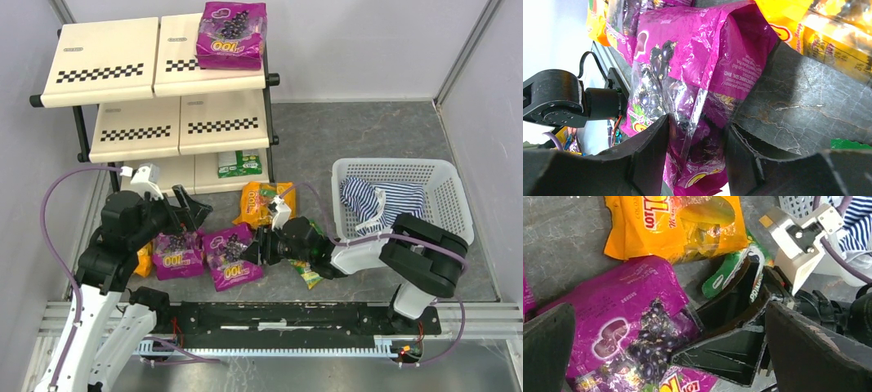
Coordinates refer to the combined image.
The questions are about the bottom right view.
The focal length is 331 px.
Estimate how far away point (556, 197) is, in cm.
35.9
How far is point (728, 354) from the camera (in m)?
0.31
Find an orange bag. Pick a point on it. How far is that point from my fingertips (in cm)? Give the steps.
Where the fingertips would meet: pixel (668, 308), depth ≈ 14.9 cm
Orange bag: pixel (672, 199), depth ≈ 36.3 cm
Forward = object depth - fingertip depth = 36.3 - 14.9 = 21.4 cm
Right of the fingertips ≈ 0.2 cm
Down from the fingertips ≈ -9.1 cm
Distance = √(forward² + right² + down²) = √(21.4² + 0.2² + (-9.1)²) = 23.3 cm
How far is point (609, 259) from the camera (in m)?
0.38
